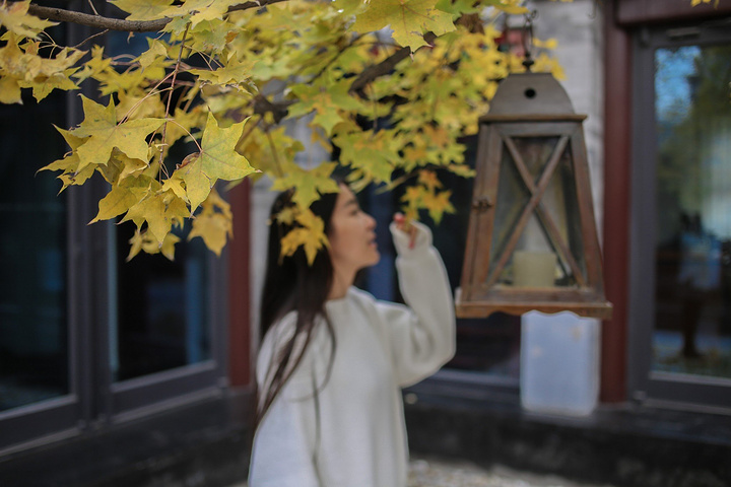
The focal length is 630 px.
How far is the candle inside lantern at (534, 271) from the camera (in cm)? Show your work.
Endpoints: (512, 268), (555, 268)
Physical size ≈ 8.5 cm
Size in the image = 555 - 512 = 43 px
Depth = focal length × physical size / size in the image = 630 × 8.5 / 43 = 124.5 cm
